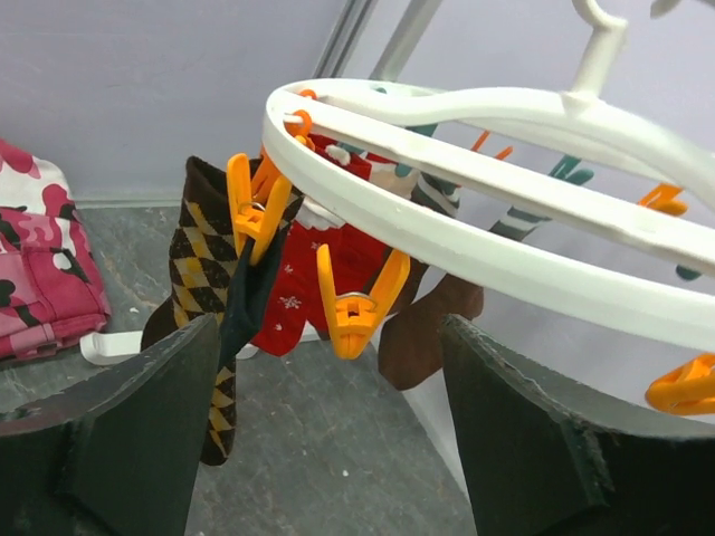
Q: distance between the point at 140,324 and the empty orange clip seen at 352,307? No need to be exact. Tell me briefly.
I'd say 47 cm.
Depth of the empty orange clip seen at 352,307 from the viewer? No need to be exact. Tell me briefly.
I'd say 19 cm.
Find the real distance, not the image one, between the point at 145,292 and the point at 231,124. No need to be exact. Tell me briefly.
Around 32 cm, point to point.
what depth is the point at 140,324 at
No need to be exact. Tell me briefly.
Approximately 57 cm.
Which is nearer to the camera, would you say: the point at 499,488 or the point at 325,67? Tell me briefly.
The point at 499,488, by the look of it.
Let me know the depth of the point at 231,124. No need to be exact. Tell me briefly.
It's roughly 77 cm from the lens.
